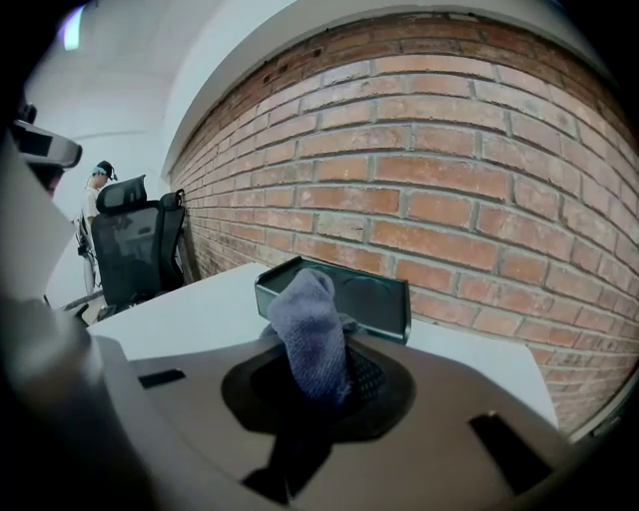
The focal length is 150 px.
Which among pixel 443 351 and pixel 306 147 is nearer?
pixel 443 351

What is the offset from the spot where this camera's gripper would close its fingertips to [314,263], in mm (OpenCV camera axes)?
(-10, -32, 237)

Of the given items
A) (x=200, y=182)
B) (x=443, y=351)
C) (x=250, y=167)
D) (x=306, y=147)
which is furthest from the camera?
(x=200, y=182)

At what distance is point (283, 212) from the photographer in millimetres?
391

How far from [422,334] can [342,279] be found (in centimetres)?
18.8

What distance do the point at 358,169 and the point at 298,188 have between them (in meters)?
0.154

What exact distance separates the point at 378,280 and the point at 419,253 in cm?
9.3

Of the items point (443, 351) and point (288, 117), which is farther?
point (288, 117)

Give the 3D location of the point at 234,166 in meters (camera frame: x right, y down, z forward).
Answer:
(-0.330, -0.335, 0.475)

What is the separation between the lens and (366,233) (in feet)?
0.936

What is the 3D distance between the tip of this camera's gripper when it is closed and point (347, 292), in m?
0.151

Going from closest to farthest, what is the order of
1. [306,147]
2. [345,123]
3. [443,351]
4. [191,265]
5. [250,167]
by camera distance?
[443,351], [345,123], [306,147], [250,167], [191,265]

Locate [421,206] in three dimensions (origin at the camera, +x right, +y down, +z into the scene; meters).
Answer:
(0.169, -0.082, 0.220)

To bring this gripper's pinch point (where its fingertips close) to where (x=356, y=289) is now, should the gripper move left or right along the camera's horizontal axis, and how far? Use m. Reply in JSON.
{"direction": "right", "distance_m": 0.069}

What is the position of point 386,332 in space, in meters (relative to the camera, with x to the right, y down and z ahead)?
(0.078, 0.093, 0.160)

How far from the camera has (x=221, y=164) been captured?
0.526m

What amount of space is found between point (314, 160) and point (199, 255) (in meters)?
1.202

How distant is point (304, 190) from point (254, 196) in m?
0.207

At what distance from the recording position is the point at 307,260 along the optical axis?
358 millimetres

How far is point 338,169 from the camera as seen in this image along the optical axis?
0.920 ft

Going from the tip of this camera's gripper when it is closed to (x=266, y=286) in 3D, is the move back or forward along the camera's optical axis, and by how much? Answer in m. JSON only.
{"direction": "forward", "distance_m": 0.136}

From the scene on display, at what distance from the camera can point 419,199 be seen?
21.9 centimetres

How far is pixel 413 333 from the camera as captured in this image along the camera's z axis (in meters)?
0.236

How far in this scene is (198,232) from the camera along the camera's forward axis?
888 millimetres

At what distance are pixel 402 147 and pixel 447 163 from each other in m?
0.080

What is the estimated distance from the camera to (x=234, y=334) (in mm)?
221

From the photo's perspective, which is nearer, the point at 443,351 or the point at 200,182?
the point at 443,351
